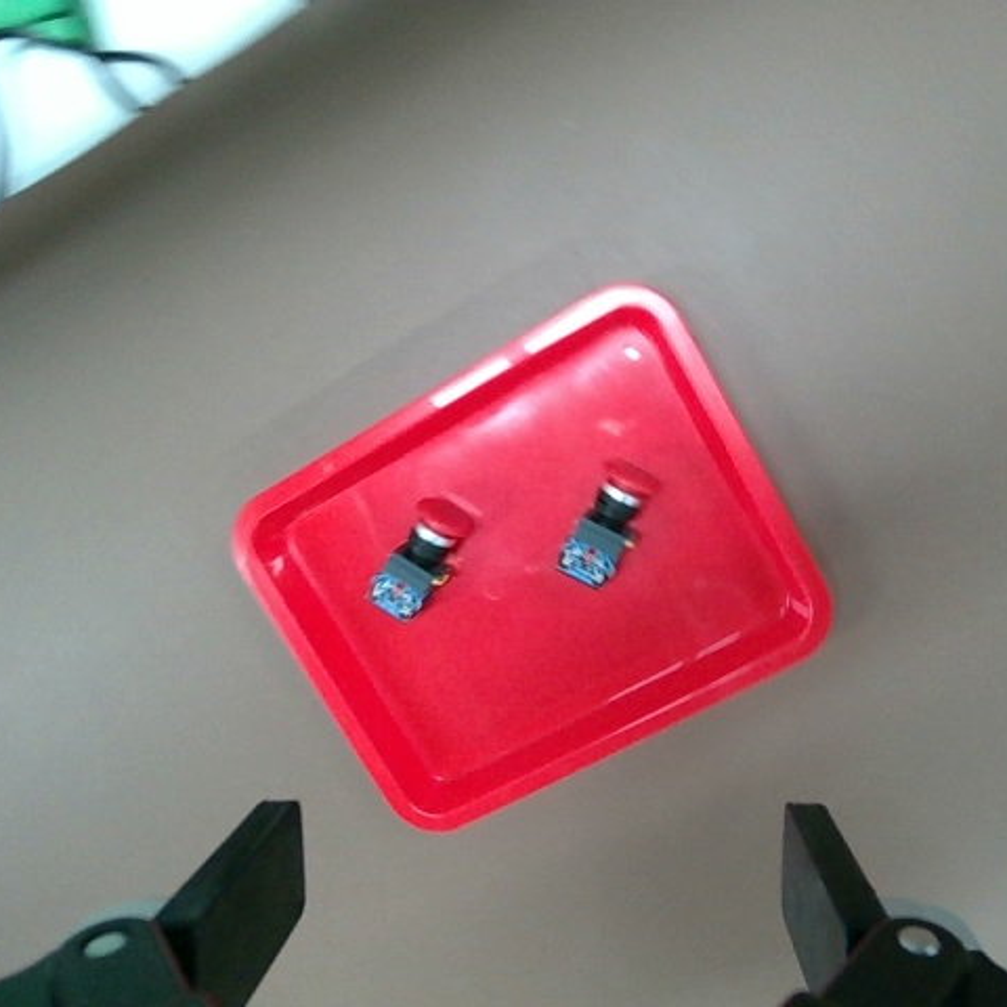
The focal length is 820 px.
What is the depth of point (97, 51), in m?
0.48
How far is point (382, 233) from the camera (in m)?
0.52
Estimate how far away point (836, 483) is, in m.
0.52
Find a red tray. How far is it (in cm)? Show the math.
Location: (523, 676)
Endpoints: (317, 684), (751, 447)
Span in the image = sqrt((751 - 317)**2 + (684 - 447)**2) = 494 px
Real span ~ 32.8 cm
Depth = focal length * real span / span in the image = 820 * 32.8 / 494 = 54.4 cm
